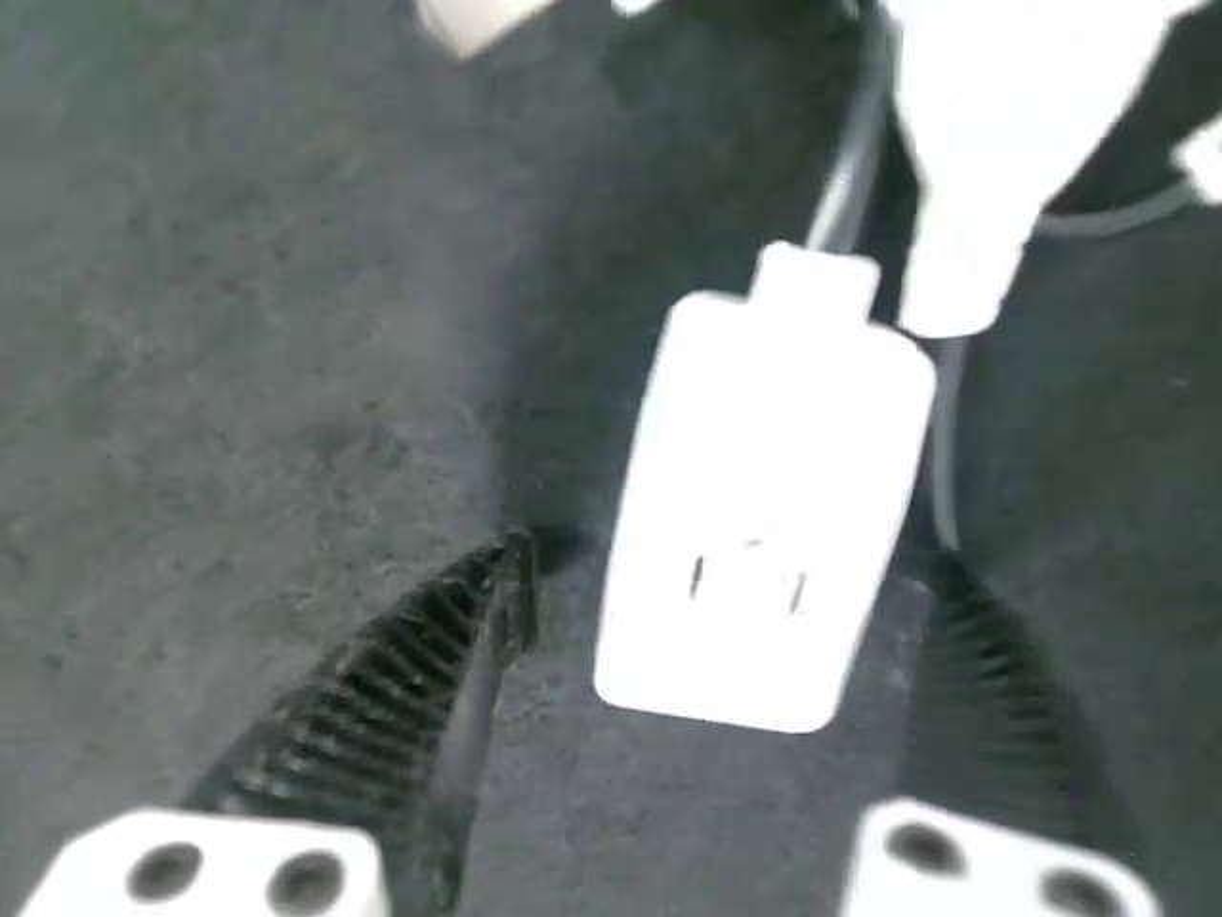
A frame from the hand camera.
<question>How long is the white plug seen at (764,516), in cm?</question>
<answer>5.6</answer>
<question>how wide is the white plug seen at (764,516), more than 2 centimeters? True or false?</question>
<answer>true</answer>
